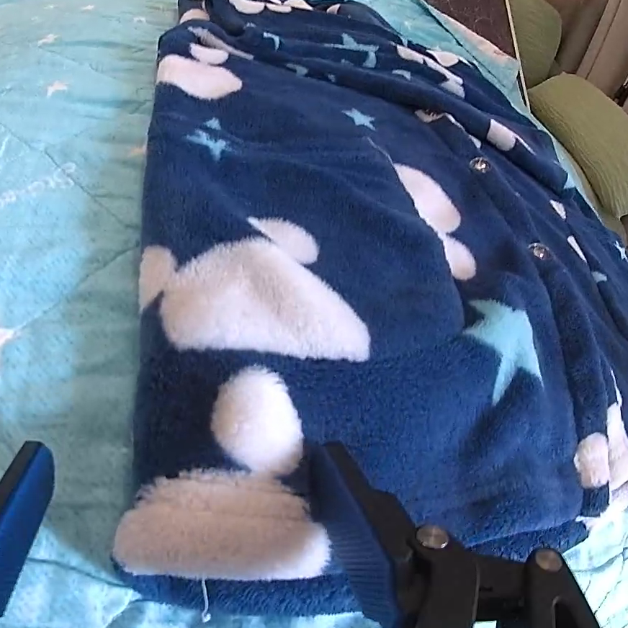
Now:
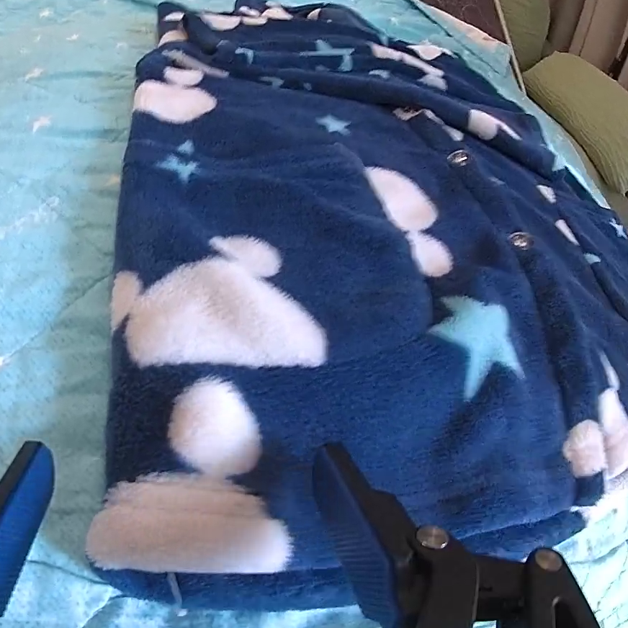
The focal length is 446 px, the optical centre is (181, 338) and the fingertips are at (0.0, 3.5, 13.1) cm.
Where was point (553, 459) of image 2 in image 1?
[565, 469]
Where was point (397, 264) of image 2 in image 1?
[431, 263]
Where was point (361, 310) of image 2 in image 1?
[399, 306]
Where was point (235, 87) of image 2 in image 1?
[261, 71]
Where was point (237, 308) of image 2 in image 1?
[280, 294]
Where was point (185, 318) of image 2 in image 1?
[227, 300]
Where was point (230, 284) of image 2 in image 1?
[273, 268]
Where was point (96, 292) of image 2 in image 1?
[118, 266]
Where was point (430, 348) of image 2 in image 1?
[465, 350]
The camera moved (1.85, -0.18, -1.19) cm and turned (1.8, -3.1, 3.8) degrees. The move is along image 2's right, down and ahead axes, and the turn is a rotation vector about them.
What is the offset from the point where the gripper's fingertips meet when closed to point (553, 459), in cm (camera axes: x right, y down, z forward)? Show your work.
Match in image 1: (565, 469)
Lens distortion: too large to triangulate
Estimated depth ≈ 12.4 cm
Right of the camera ≈ 14.6 cm
Down from the camera ≈ 4.8 cm
Offset = (right, down, depth) − fingertips = (14.6, 4.8, 12.4) − (0.0, 3.5, 13.1) = (14.6, 1.3, -0.7) cm
Between the fingers? no
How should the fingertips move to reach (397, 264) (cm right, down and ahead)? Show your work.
Match in image 1: (431, 263)
Lens distortion: too large to triangulate
Estimated depth ≈ 16.6 cm
Right of the camera ≈ 8.9 cm
Down from the camera ≈ -3.0 cm
Offset = (right, down, depth) − fingertips = (8.9, -3.0, 16.6) − (0.0, 3.5, 13.1) = (8.9, -6.5, 3.5) cm
Between the fingers? no
